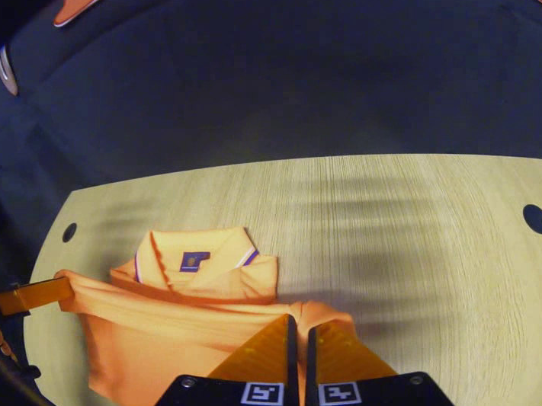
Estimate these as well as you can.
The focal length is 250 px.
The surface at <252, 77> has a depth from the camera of 242 millimeters.
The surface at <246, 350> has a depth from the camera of 97 millimeters.
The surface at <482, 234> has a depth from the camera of 207 millimeters.
